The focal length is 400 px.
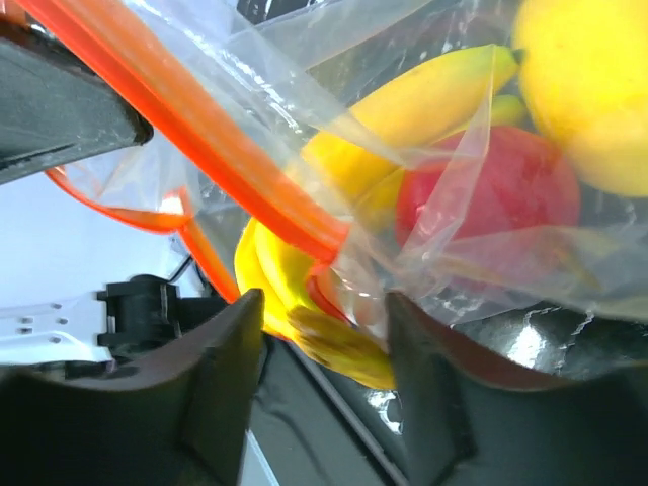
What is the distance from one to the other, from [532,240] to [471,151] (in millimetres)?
53

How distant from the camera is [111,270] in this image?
2.327 ft

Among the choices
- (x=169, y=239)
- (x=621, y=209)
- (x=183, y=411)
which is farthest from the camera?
(x=169, y=239)

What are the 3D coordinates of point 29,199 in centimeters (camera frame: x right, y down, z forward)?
(-45.2, -7.2, 59.5)

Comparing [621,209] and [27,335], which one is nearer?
[621,209]

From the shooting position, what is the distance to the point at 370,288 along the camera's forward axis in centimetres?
14.2

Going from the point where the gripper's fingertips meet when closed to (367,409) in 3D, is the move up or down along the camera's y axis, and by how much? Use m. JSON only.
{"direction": "down", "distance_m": 0.110}

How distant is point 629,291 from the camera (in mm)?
185

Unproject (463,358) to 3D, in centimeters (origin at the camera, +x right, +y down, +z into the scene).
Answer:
(2.8, 2.3, 8.1)

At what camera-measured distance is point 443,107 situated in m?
0.197

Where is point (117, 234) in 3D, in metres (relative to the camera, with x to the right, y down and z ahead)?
(-0.367, -0.023, 0.689)

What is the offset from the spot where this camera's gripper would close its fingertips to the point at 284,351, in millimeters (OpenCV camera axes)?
(-44, 90, 264)

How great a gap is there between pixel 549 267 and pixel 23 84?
0.217 meters

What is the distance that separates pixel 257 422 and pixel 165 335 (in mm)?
140

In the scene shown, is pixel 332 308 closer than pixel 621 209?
Yes

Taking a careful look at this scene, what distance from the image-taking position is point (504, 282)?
197mm

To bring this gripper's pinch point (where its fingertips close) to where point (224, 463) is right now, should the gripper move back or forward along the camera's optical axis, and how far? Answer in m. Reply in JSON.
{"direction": "back", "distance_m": 0.060}

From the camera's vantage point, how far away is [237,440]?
0.101 meters

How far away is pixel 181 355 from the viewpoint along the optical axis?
0.084m

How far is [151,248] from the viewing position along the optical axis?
28.92 inches

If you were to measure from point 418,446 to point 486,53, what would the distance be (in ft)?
0.634

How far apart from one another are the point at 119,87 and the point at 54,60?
16mm

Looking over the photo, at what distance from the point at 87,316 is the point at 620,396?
1.463 ft

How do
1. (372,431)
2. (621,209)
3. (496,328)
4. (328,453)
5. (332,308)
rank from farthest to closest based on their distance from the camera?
(328,453) → (372,431) → (496,328) → (621,209) → (332,308)

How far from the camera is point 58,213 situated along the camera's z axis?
62.3 centimetres

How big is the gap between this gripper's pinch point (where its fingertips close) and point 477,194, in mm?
88

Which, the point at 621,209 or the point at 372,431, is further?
the point at 372,431
